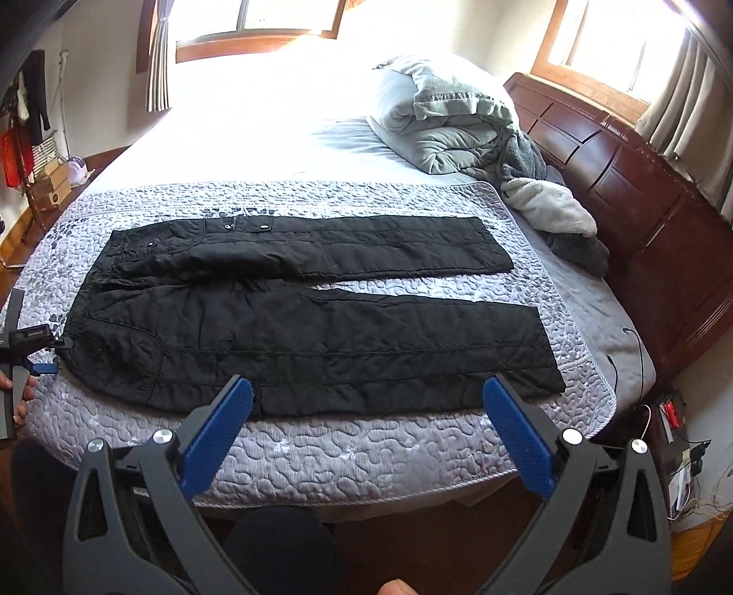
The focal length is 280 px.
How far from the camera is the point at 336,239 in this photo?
0.56 metres

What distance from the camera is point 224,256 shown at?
428 mm

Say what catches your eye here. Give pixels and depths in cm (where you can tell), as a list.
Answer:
- rolled duvet [440,124]: 87.5 cm
- cable [641,355]
- white-and-grey garment [550,215]: 72.6 cm
- wooden headboard [642,192]
- grey quilt [367,453]: 32.4 cm

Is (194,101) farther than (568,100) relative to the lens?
Yes

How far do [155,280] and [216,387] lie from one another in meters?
0.24

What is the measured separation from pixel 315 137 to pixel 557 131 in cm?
116.7

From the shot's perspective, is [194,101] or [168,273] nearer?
[168,273]

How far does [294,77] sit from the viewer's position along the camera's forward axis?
4.793 feet

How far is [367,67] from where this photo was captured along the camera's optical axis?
1494 millimetres

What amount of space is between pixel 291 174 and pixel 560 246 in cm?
87.7

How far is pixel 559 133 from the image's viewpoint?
958mm

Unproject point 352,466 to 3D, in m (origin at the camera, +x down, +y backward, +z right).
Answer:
(0.210, -0.308, -0.020)

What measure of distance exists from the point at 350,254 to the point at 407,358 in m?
0.23

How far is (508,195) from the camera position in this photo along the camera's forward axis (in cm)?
85.9

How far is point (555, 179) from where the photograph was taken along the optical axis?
867mm

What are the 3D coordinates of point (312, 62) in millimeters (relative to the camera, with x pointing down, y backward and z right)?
(-1642, -1394, -388)

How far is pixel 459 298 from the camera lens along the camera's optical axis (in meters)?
0.53
